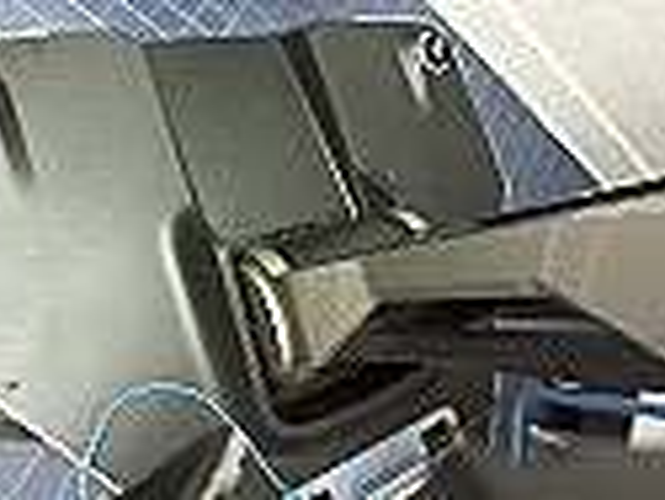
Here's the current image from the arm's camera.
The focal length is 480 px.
Give me the range from the camera to the point at (343, 199).
(1) 21.6 in (2) 88.9 in (3) 43.8 in (4) 10.7 in
1
If you stretched a string from the point at (550, 125) straight to the point at (343, 199), how long would it be?
(1) 154.0 in (2) 71.9 in (3) 33.5 in (4) 330.1 in
3
distance from camera to the point at (550, 125)?
(1) 9.5 in (2) 27.5 in (3) 16.2 in (4) 46.8 in
4
